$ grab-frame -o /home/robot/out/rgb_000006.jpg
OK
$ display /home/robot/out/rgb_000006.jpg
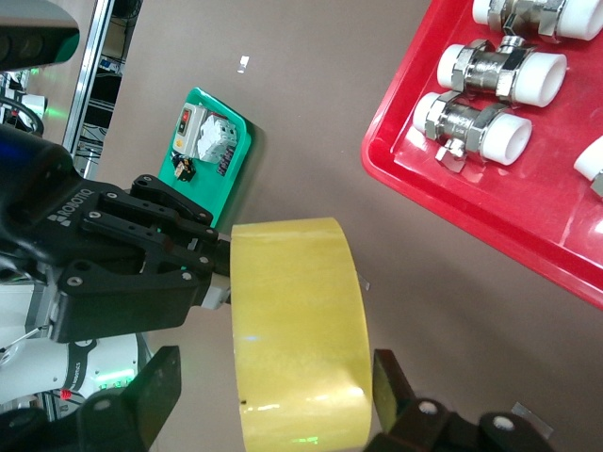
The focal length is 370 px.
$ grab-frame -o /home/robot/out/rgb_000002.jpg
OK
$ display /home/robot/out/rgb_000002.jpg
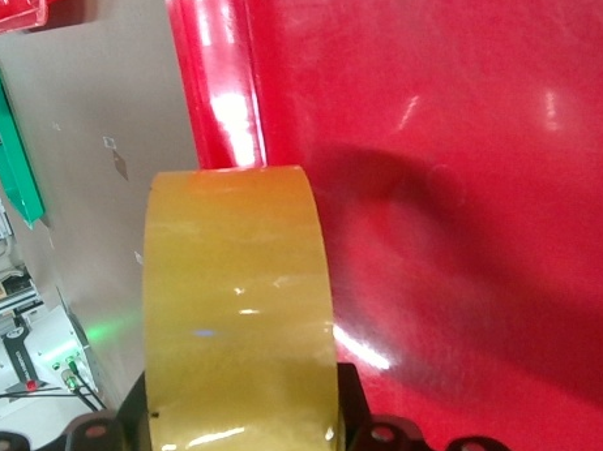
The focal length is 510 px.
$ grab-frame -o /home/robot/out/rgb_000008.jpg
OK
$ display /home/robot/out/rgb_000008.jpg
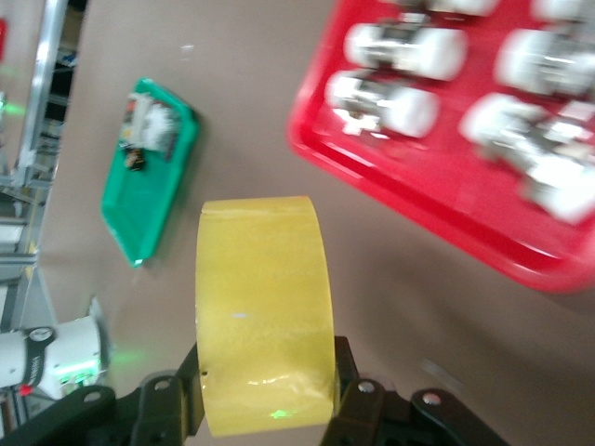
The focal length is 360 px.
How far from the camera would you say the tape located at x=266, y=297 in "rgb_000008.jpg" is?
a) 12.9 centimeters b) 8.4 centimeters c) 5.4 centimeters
a
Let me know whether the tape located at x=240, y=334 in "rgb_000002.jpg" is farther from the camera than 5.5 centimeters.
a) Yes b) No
a
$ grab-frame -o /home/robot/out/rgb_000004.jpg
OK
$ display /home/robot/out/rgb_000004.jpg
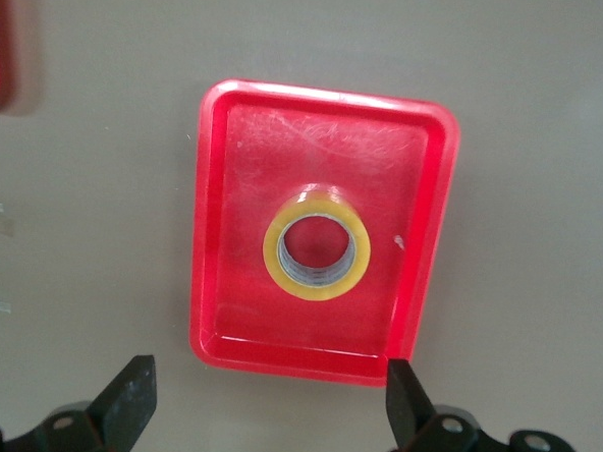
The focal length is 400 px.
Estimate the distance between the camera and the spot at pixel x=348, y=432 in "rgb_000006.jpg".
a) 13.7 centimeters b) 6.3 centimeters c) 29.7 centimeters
a
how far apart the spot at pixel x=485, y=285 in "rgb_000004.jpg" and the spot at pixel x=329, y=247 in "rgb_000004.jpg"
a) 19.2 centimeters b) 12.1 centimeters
a
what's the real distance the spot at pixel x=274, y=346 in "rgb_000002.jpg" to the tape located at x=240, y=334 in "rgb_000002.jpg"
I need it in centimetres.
0.9 centimeters
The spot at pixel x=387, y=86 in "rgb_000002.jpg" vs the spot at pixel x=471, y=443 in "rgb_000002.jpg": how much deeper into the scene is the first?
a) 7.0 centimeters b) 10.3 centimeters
a
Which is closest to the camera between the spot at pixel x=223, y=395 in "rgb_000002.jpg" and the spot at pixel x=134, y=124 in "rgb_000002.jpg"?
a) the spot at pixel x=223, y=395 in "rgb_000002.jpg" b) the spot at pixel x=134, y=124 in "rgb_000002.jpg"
a
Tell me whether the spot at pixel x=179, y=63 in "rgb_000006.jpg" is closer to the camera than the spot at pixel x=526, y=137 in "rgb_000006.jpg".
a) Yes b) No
b
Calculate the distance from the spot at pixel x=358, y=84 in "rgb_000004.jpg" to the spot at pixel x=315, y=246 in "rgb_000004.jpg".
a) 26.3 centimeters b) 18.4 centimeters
b
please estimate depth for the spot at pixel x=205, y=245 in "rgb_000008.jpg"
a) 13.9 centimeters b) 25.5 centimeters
a
